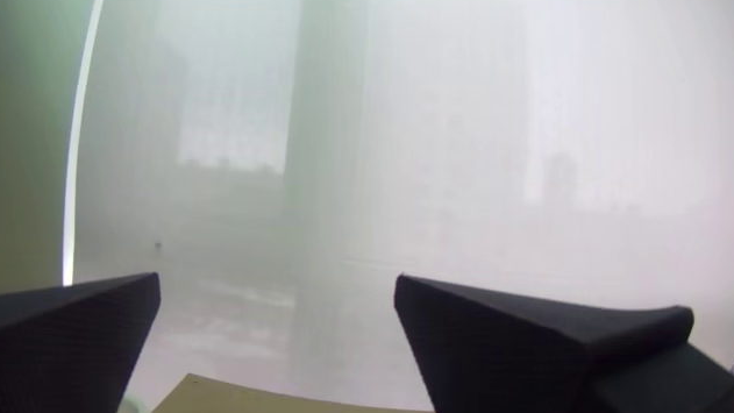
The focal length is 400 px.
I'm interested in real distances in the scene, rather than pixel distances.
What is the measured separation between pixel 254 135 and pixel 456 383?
2.193ft

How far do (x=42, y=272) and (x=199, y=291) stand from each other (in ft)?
1.401

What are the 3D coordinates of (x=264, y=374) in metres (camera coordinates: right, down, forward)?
(-0.182, 0.324, 0.704)

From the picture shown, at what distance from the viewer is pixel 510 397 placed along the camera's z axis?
67mm

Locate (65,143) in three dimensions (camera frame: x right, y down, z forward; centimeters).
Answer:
(-65.2, -13.4, 69.0)

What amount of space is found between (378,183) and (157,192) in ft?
1.375

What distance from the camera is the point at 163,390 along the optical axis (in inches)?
27.65

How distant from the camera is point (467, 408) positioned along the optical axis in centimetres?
7.9

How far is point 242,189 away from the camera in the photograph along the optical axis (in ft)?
2.278

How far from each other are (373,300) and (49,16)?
1.013 meters

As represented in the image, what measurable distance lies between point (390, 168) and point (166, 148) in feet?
1.384

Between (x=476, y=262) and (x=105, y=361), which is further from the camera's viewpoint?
(x=476, y=262)

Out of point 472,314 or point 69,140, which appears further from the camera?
point 69,140

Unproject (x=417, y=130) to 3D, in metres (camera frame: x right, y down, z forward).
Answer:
(0.091, -0.131, 0.698)

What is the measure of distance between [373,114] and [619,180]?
53.0 centimetres

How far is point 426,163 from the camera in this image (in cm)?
70.0

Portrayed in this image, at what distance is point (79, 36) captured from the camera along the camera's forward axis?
683 millimetres

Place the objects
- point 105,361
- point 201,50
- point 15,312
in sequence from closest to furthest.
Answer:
1. point 15,312
2. point 105,361
3. point 201,50

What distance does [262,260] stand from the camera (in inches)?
27.48

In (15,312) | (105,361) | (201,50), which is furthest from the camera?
(201,50)

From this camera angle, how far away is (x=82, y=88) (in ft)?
2.256

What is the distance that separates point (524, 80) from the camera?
0.699 m
